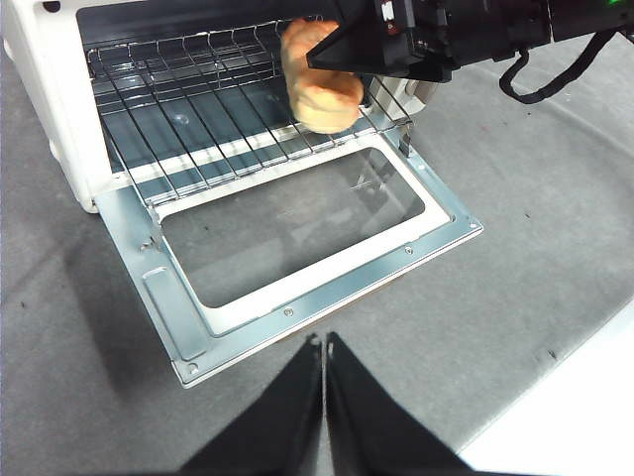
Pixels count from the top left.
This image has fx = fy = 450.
The open door @ (298, 249) sits 0.41 meters from the camera.
The estimated depth of point (483, 197) from the camera is 0.51 meters.
In this image, the depth of point (6, 180) is roughly 0.38 meters.
